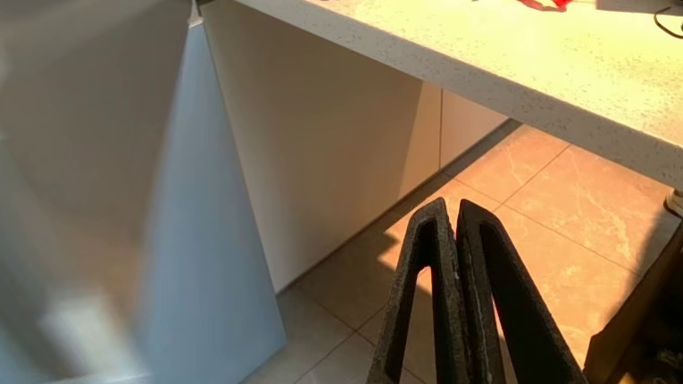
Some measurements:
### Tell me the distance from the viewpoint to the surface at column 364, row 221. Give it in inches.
That's 57.1 in.

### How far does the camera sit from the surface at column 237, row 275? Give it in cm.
109.1 cm.

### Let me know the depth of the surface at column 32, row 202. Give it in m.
The camera is 0.772 m from the surface at column 32, row 202.

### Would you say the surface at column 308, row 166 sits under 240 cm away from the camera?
yes

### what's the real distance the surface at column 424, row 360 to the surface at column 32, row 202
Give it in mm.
Somewhere around 801 mm.

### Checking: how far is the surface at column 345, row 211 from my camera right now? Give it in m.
That's 1.375 m.

